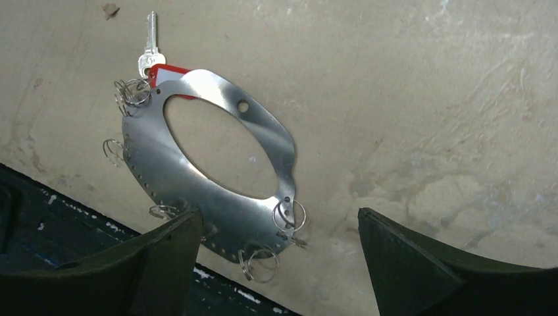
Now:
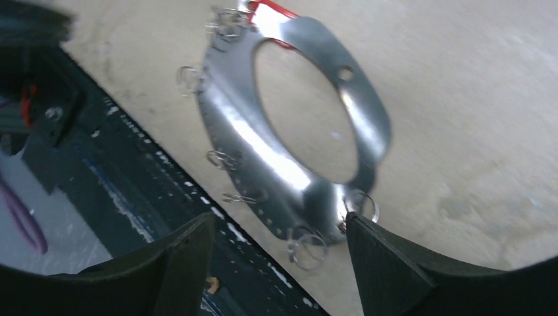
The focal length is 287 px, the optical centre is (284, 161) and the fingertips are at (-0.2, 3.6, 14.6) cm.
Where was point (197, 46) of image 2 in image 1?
[113, 119]
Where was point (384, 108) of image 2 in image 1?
[283, 126]
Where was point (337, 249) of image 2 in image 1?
[286, 254]
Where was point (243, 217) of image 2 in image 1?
[201, 256]
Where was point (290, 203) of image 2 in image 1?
[235, 228]
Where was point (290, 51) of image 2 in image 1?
[193, 100]
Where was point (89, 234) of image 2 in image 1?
out of view
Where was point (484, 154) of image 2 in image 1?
[368, 138]
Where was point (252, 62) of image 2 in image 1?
[165, 119]
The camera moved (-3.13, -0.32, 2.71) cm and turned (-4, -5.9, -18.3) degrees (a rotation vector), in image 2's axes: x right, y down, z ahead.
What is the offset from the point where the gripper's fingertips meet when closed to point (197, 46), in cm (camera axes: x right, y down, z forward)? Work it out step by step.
In image 1: (113, 119)
Lens distortion: small
Without the rotation = (113, 119) rotated by (4, 5.9, 18.3) degrees = (171, 56)
Shift in x = 171 - 197 = -26 px
Pixels from centre = 171 - 284 = -113 px
Depth = (focal length · move right - pixels from centre · move ahead) / shift = (287 · (-3.13) - (-113) · 2.71) / (-26) = (-898.31 - (-306.23)) / (-26) = -592.08 / (-26) = 22.8 cm
Right of the camera = (x - centre x) · depth / focal length = (197 - 284) · 22.8 / 287 = -6.9 cm
Down from the camera = (y - centre y) · depth / focal length = (46 - 161) · 22.8 / 287 = -9.1 cm
From the fingertips = (right, down, depth) - fingertips = (-6.9, -9.1, 22.8) - (-0.2, 3.6, 14.6) = (-6.7, -12.7, 8.2) cm
Between the fingers? no
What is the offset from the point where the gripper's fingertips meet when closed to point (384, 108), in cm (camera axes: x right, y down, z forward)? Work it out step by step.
In image 1: (283, 126)
Lens distortion: small
Without the rotation = (283, 126) rotated by (4, 5.9, 18.3) degrees = (327, 112)
Shift in x = 327 - 384 = -57 px
Pixels from centre = 327 - 284 = 43 px
Depth = (focal length · move right - pixels from centre · move ahead) / shift = (287 · (-3.13) - 43 · 2.71) / (-57) = (-898.31 - 116.53) / (-57) = -1014.84 / (-57) = 17.8 cm
Right of the camera = (x - centre x) · depth / focal length = (384 - 284) · 17.8 / 287 = 6.2 cm
Down from the camera = (y - centre y) · depth / focal length = (108 - 161) · 17.8 / 287 = -3.3 cm
From the fingertips = (right, down, depth) - fingertips = (6.2, -3.3, 17.8) - (-0.2, 3.6, 14.6) = (6.4, -6.9, 3.2) cm
Between the fingers? no
